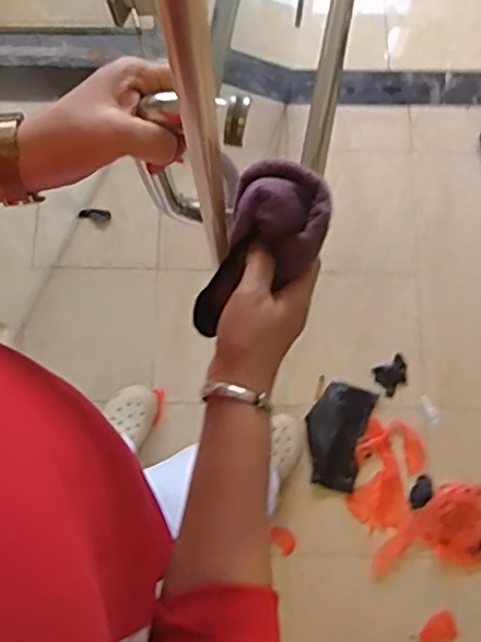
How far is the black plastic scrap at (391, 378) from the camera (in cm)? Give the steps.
Edges: (374, 382), (406, 362)
Real size ≈ 8.1 cm
Apparent size = √((406 − 374)² + (382 − 362)²) = 38 px
Focal length ≈ 650 px
Depth = focal length × real size ÷ apparent size = 650 × 8.1 ÷ 38 = 138.6 cm
